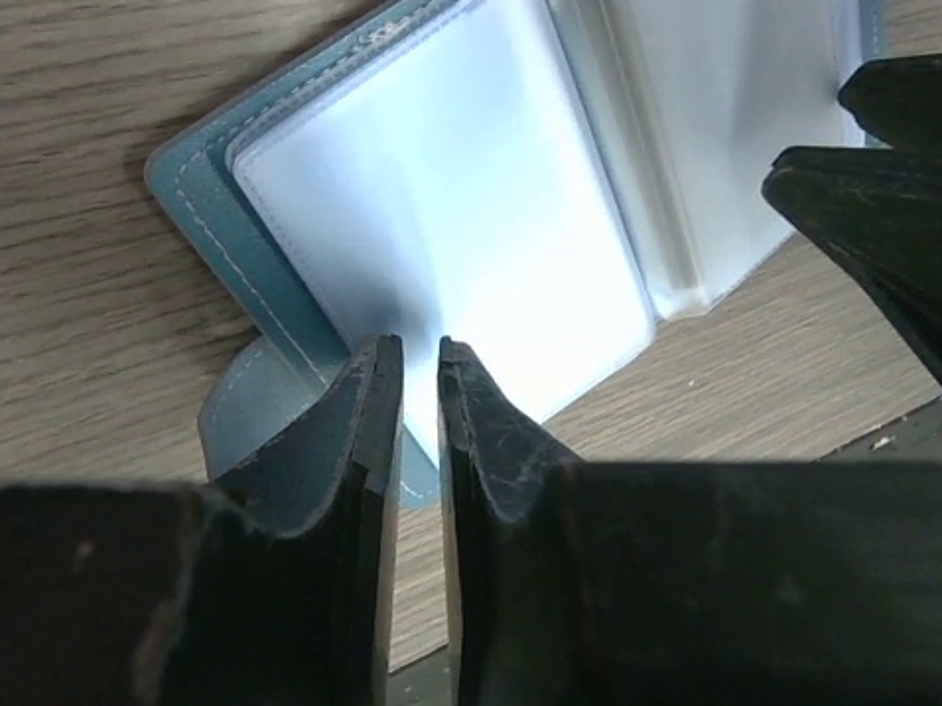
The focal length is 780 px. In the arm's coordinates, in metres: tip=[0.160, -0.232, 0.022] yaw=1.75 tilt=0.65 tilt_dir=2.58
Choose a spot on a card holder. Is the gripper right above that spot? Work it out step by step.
Card holder: at (517, 166)
Going straight down, the gripper lands at: (391, 330)
Error right in the image ~ 0.022 m
Error up in the image ~ 0.035 m
Image right, in the arm's axes = (cos(yaw), sin(yaw)) = (cos(1.75), sin(1.75)) = (-0.178, 0.984)
Image up, in the arm's axes = (-sin(yaw), cos(yaw)) = (-0.984, -0.178)
Move = error right * image right + error up * image up = 0.022 * (-0.178, 0.984) + 0.035 * (-0.984, -0.178) = (-0.038, 0.015) m
Goal = tip + move = (0.160, -0.232) + (-0.038, 0.015) = (0.122, -0.217) m
Distance to move = sqrt((-0.038)**2 + 0.015**2) = 0.041 m
Lined up (within 0.02 m)? 0.041 >= 0.02, so no
